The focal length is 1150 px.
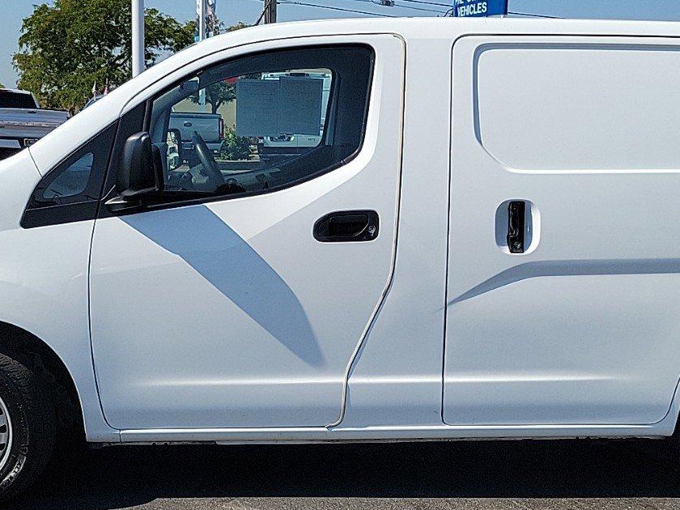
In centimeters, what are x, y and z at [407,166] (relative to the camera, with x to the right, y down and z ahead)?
(26, -34, 444)

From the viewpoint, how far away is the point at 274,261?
443 cm

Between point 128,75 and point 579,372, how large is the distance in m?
63.2

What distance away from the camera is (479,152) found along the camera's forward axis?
4.47 meters

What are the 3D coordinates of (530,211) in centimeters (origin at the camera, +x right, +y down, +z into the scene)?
(74, -17, 448)

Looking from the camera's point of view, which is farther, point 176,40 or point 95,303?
point 176,40

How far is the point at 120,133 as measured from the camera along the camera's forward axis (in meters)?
4.49

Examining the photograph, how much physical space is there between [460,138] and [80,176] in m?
1.48

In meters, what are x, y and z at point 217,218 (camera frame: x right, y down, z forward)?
(-0.47, -0.14, 4.42)

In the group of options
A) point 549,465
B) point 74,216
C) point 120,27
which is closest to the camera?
point 74,216

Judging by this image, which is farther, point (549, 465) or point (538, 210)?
point (549, 465)

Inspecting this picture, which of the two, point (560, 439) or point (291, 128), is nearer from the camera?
point (291, 128)

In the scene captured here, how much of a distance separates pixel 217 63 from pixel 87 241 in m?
0.87

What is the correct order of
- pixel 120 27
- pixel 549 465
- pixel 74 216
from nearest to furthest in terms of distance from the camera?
pixel 74 216 → pixel 549 465 → pixel 120 27

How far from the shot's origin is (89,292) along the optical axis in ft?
14.4

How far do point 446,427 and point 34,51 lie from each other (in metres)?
70.8

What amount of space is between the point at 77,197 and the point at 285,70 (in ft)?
3.14

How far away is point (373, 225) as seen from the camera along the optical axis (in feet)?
14.5

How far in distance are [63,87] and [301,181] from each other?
225ft

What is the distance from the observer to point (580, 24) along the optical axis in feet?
15.1

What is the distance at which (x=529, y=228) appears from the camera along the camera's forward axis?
14.7 ft

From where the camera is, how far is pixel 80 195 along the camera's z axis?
14.6 feet

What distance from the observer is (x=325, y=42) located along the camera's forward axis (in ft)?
15.0
